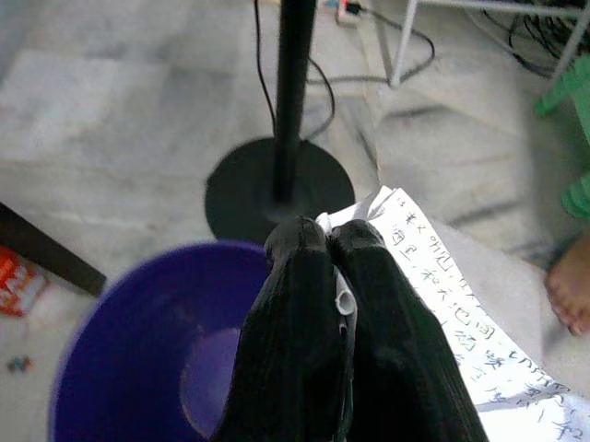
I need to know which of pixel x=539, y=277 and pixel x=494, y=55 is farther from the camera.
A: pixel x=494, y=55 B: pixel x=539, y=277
A
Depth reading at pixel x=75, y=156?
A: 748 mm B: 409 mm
A
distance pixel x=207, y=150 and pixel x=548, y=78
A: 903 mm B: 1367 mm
A
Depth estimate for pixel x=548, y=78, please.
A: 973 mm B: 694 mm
A
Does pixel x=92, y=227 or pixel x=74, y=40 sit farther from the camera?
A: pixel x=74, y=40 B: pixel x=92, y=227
A
